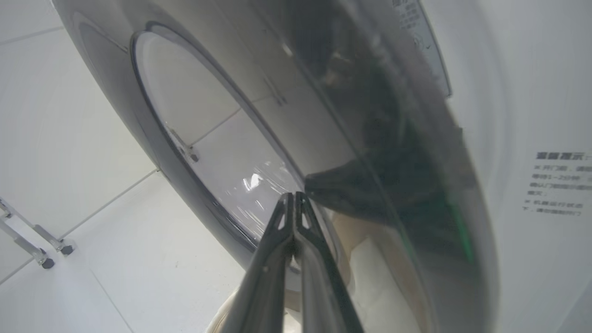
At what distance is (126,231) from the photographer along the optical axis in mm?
1325

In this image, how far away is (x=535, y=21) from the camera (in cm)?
9.3

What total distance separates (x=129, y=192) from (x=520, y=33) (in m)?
2.04

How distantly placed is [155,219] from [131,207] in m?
0.36

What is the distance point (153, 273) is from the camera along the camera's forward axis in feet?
3.15

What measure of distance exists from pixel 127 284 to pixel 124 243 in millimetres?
358

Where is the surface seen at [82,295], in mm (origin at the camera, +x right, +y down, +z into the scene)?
(-948, 584, 976)

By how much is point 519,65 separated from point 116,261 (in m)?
1.51

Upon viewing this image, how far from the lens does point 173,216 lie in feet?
4.33

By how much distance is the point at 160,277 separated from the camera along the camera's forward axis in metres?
0.92

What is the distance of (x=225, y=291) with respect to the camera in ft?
2.44

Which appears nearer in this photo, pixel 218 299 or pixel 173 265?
pixel 218 299

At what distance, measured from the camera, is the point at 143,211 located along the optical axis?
1493 mm

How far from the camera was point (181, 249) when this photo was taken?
3.391 ft

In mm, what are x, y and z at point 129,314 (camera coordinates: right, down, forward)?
(-595, 539, 800)

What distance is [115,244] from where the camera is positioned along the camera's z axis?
123.4 cm

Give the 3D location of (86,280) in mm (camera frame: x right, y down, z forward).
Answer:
(-979, 542, 1032)

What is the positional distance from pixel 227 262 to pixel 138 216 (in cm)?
95.4

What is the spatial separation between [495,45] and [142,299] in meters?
1.15
